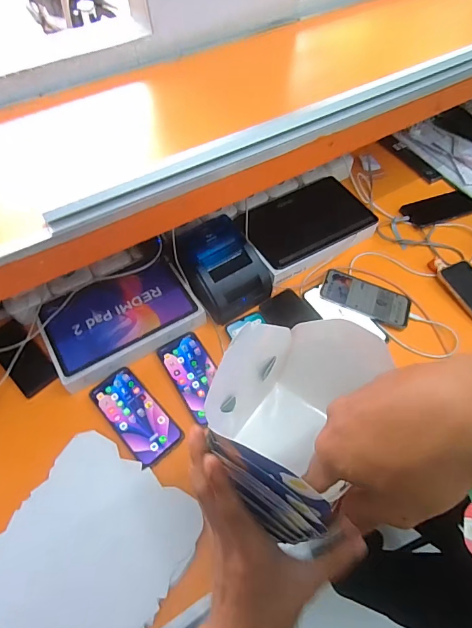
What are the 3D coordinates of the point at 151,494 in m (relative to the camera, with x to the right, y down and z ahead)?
(-0.124, 0.266, 0.566)

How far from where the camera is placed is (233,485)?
26.1 cm

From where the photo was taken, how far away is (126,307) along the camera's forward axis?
0.711 meters

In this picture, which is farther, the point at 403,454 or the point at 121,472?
the point at 121,472

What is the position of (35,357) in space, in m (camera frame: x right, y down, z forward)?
(-0.355, 0.076, 0.680)

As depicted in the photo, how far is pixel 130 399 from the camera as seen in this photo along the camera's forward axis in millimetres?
648

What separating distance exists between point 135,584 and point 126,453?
17.2 cm

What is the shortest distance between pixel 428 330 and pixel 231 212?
461 mm

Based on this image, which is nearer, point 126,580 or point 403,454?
point 403,454

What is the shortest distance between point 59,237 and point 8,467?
425 millimetres

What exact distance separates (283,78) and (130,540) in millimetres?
892

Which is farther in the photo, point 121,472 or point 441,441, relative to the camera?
point 121,472

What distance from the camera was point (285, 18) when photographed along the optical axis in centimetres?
73.7

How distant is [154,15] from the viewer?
620mm

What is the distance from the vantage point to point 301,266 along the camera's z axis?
0.778m

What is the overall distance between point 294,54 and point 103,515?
90.6cm

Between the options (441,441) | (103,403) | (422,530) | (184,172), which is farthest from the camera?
(422,530)

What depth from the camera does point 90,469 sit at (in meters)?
0.594

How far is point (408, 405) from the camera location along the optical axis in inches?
6.55

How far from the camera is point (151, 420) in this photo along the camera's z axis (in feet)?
2.057

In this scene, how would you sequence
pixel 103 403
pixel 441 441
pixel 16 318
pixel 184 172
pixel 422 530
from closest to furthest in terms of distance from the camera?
pixel 441 441 → pixel 184 172 → pixel 103 403 → pixel 16 318 → pixel 422 530

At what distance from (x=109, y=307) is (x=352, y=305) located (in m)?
0.457

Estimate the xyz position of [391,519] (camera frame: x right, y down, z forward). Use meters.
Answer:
(0.074, 0.097, 0.182)
